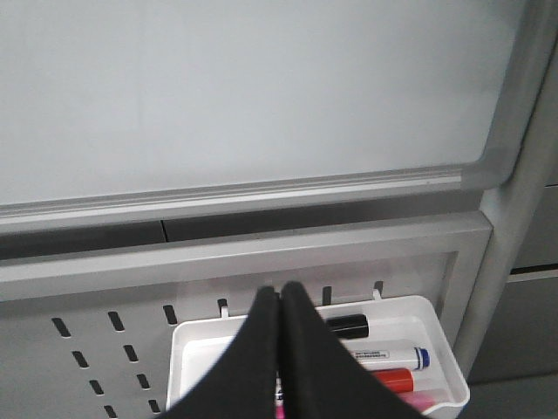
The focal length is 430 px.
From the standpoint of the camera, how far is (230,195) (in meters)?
0.253

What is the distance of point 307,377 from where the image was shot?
72mm

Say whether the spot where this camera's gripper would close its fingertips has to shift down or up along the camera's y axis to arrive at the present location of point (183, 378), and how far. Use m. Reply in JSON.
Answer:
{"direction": "down", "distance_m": 0.093}

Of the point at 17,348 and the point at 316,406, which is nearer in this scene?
the point at 316,406

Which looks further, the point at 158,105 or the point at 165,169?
the point at 165,169

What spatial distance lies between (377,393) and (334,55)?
0.578 ft

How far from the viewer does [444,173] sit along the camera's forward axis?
0.854 ft

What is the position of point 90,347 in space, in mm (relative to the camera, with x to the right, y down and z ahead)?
(-150, 115, 335)

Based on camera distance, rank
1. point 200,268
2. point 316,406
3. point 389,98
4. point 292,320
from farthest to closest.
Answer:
point 200,268 > point 389,98 > point 292,320 > point 316,406

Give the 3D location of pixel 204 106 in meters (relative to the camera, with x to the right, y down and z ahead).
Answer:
(-0.040, -0.048, 0.219)

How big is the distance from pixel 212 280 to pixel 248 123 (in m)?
0.130

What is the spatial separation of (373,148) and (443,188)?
0.178 feet

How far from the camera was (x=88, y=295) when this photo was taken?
0.983 ft

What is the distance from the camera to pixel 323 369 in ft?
0.243

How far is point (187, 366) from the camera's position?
30.9 cm

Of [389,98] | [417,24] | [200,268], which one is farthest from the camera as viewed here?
[200,268]

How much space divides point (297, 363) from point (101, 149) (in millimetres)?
188

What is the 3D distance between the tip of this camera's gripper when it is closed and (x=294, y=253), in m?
0.168

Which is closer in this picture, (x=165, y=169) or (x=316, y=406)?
(x=316, y=406)

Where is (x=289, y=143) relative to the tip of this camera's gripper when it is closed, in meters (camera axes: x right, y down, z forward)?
(0.004, -0.063, 0.120)

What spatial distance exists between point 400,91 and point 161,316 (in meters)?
0.231

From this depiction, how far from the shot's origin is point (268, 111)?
8.83 inches

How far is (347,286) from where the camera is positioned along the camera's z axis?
328 millimetres

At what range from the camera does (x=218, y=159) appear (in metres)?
0.239

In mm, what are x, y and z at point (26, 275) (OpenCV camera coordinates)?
(-161, 47, 272)

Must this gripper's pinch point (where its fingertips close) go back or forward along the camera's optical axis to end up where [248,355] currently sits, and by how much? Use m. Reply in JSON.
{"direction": "back", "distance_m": 0.038}

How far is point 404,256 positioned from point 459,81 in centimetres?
12.5
